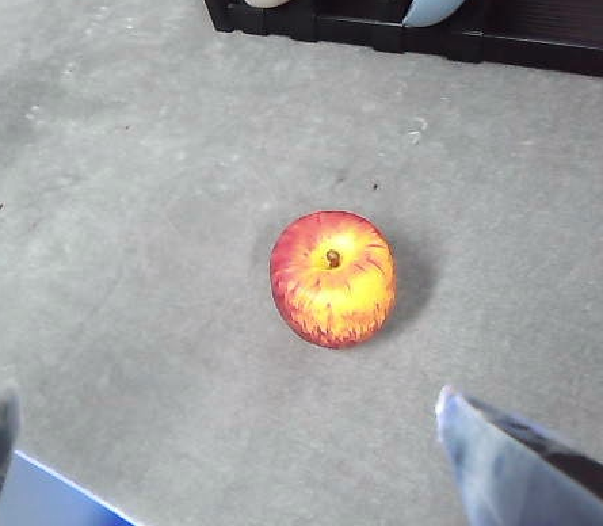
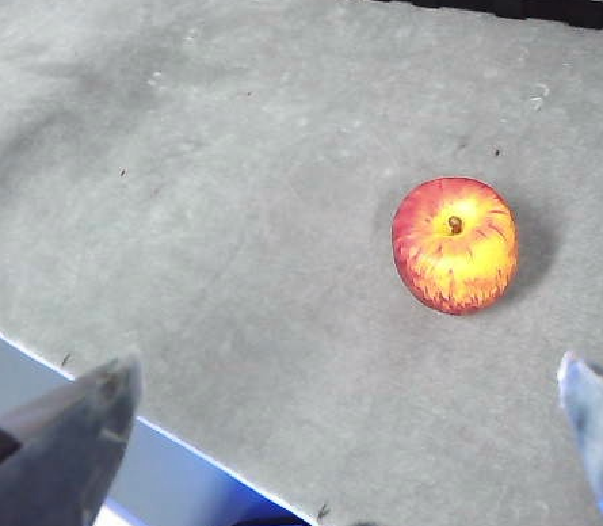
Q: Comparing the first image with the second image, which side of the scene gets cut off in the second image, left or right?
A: right
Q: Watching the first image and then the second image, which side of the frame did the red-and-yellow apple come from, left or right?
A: left
